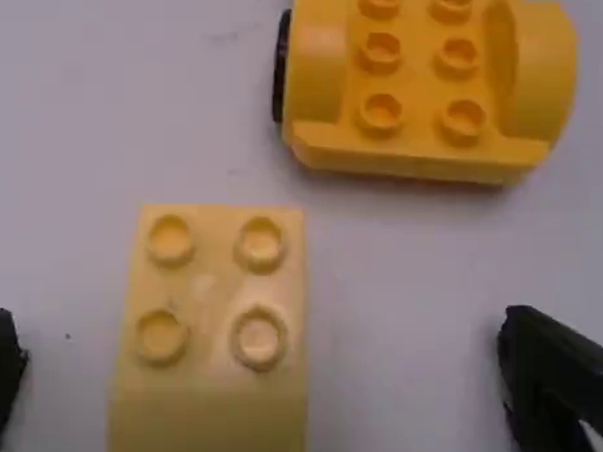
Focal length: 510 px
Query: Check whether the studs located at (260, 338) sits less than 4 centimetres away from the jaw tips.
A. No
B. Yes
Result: B
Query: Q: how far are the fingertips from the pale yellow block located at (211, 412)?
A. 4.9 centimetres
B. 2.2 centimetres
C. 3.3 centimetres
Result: B
